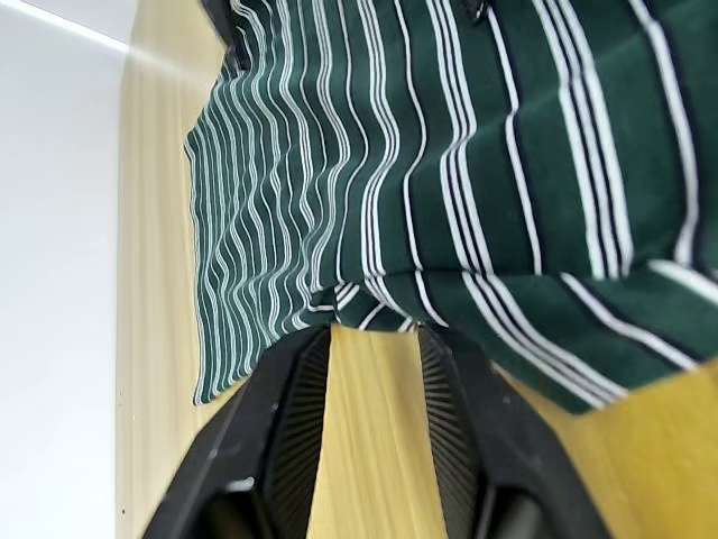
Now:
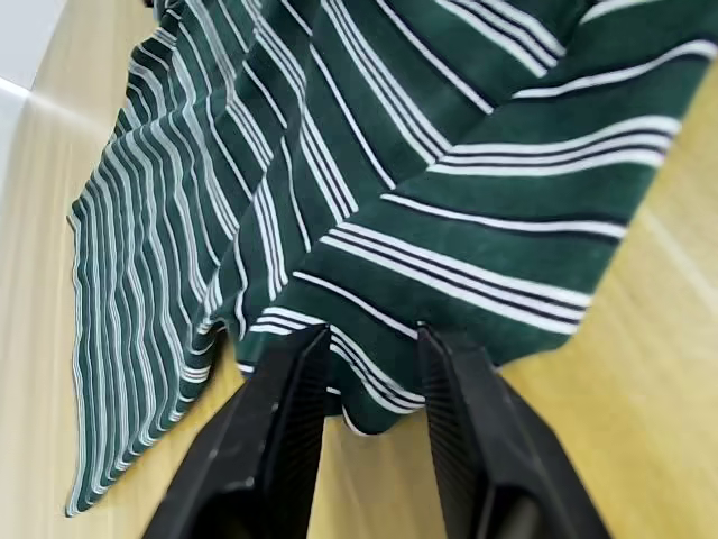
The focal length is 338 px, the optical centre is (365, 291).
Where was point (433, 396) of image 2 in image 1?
on the gripper
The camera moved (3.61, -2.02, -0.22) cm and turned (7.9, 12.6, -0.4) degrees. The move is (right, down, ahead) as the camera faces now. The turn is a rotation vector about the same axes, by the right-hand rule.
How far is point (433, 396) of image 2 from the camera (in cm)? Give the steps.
Match in image 1: it moves with the camera, so can't triangulate
Depth: about 7.9 cm
